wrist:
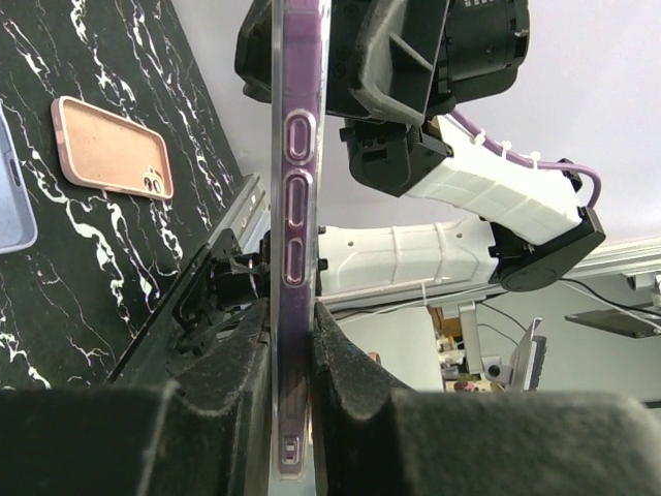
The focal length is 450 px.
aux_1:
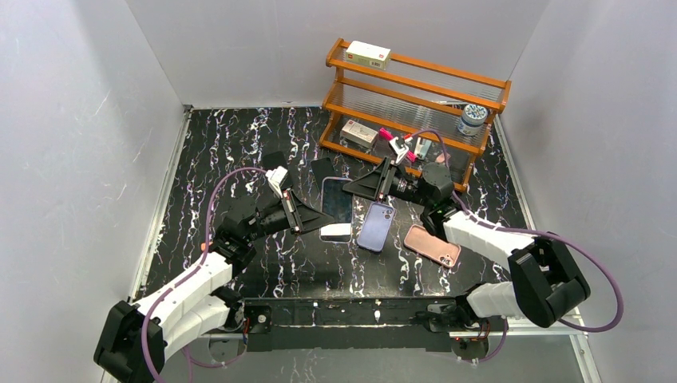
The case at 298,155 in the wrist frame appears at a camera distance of 9.0 centimeters.
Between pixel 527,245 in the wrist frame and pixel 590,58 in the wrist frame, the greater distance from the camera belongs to pixel 590,58 in the wrist frame.
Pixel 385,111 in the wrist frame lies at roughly 18.6 centimeters from the camera.
